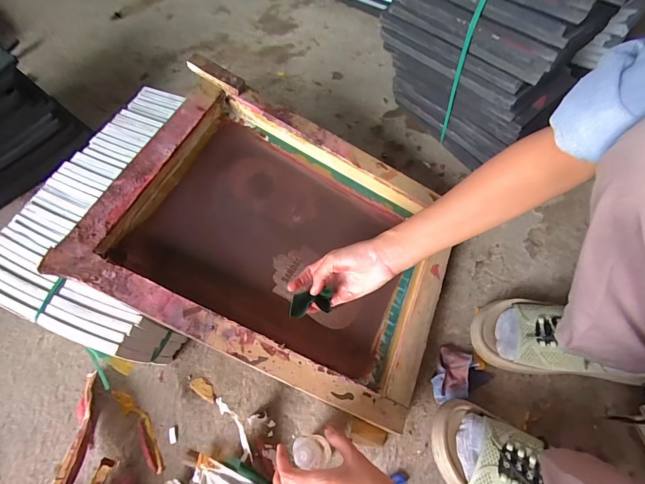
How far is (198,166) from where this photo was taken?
0.51m

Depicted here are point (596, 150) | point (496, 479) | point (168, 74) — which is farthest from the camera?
point (168, 74)

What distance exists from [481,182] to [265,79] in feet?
2.28

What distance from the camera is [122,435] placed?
49.4 centimetres

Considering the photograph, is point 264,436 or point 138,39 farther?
point 138,39

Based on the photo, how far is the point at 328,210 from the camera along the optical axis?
1.879 ft

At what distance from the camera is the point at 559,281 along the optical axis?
55.6cm

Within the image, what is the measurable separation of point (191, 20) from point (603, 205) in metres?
1.22

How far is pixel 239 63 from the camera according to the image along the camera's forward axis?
0.89m

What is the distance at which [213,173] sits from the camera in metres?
0.52

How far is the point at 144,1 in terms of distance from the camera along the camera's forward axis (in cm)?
117.8

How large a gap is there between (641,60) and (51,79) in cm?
123.9

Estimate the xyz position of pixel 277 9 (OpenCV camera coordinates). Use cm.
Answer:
(-14.2, -73.2, 107.8)

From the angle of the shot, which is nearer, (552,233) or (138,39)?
(552,233)

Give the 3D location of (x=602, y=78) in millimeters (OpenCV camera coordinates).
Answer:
(215, -125, 262)

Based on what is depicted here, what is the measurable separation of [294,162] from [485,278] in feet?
1.22

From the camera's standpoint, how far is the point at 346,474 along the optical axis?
332 mm

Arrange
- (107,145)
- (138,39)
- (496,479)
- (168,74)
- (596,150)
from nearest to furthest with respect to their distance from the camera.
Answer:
(596,150) → (496,479) → (107,145) → (168,74) → (138,39)

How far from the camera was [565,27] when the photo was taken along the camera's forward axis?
16.75 inches

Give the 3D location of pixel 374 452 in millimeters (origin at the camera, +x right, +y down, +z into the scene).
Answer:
(69, 281, 456)

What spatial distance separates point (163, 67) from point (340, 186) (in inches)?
26.46

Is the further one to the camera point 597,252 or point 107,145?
point 107,145

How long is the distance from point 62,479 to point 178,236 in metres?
0.33
